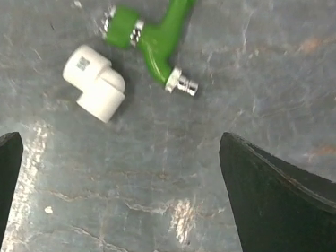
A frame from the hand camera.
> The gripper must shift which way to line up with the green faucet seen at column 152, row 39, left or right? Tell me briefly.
From what I can see, right.
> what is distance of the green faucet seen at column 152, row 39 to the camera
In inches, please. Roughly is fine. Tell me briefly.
13 inches or so.
